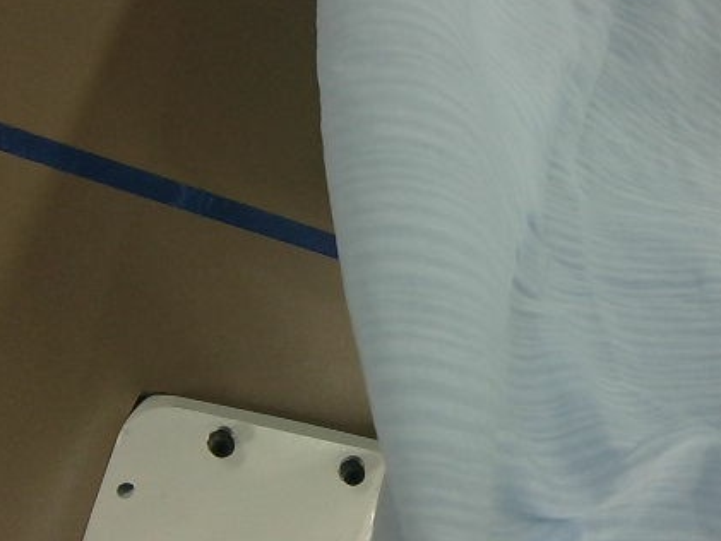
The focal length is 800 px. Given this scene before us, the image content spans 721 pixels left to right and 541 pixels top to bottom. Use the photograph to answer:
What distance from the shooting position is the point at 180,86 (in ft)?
1.016

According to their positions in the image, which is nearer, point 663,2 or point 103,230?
point 103,230

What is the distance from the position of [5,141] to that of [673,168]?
0.283 metres

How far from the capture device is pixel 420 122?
0.208m

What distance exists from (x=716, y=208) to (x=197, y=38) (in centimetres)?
24.5

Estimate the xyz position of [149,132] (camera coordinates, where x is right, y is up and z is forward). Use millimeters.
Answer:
(-81, 53, 311)

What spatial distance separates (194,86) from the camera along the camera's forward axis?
311 millimetres

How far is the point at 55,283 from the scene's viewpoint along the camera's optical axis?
0.317 meters

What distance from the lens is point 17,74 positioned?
0.295 metres

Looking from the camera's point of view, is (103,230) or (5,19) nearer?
(5,19)

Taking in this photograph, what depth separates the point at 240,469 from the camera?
1.125 feet

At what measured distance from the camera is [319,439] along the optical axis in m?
0.351

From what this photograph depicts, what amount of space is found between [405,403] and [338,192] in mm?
64

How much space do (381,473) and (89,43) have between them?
0.214 m

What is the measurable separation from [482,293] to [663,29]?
0.219 m

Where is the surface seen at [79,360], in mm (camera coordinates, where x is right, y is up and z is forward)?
(-112, -36, 327)

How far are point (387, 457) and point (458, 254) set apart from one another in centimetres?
5.2

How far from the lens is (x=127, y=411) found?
1.100ft

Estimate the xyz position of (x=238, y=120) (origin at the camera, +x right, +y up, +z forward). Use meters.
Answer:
(-0.048, 0.060, 0.318)

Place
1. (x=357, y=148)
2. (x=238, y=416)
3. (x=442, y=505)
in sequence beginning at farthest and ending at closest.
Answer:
1. (x=238, y=416)
2. (x=357, y=148)
3. (x=442, y=505)

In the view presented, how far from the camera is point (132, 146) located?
1.021 feet

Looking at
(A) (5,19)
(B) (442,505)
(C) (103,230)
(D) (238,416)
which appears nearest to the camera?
(B) (442,505)

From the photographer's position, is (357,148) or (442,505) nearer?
(442,505)
